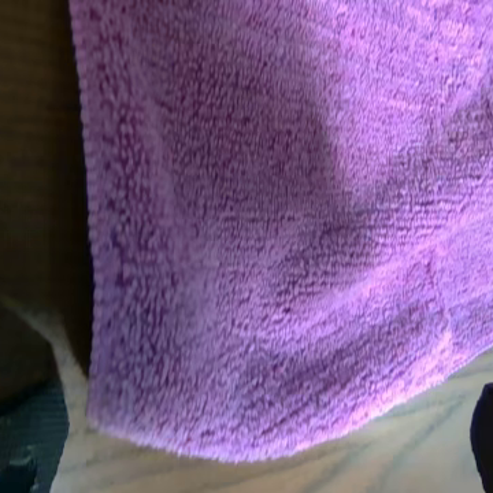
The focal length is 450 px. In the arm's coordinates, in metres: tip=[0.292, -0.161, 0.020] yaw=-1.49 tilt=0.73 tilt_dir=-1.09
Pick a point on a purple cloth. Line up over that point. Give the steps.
Purple cloth: pixel (341, 145)
Spot straight below the gripper: (219, 376)
Error right in the picture ≈ 0.052 m
Error up in the picture ≈ 0.056 m
Picture right, in the arm's axes = (cos(yaw), sin(yaw)) = (cos(-1.49), sin(-1.49)) = (0.081, -0.997)
Picture up, in the arm's axes = (-sin(yaw), cos(yaw)) = (0.997, 0.081)
Move = error right × picture right + error up × picture up = 0.052 × (0.081, -0.997) + 0.056 × (0.997, 0.081) = (0.060, -0.047) m
Goal = tip + move = (0.292, -0.161) + (0.060, -0.047) = (0.352, -0.208) m
Distance to move = √(0.060² + (-0.047)²) = 0.076 m
Lined up to begin with (within 0.02 m)? 0.076 ≥ 0.02, so no
